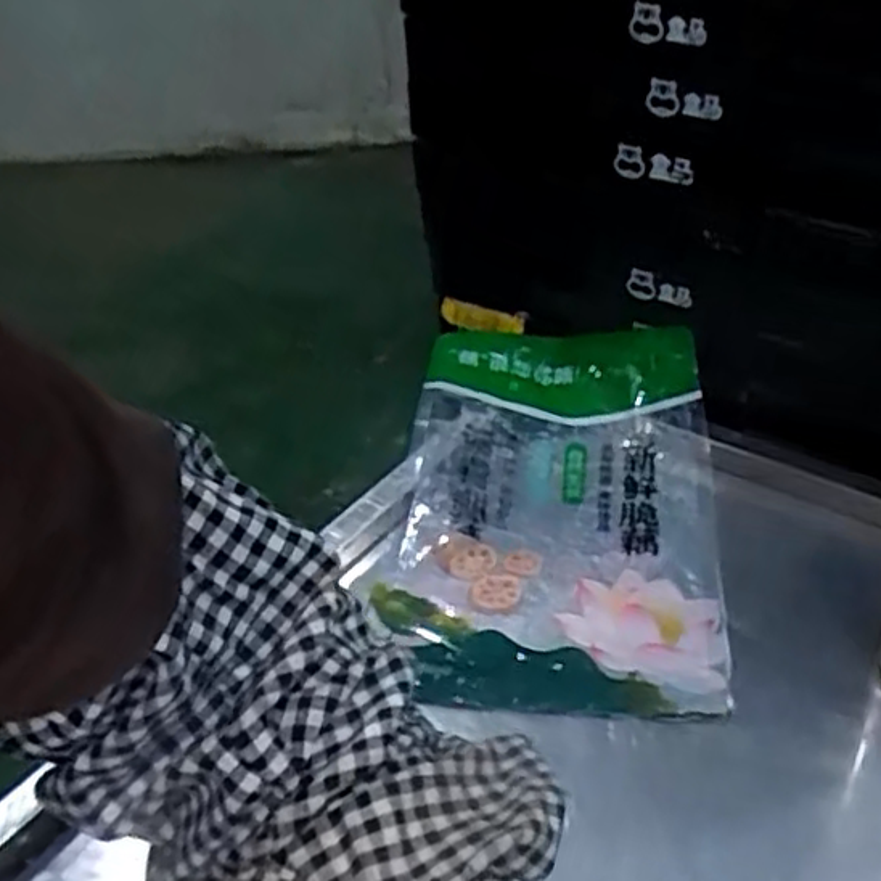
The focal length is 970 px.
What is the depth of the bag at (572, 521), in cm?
59.6
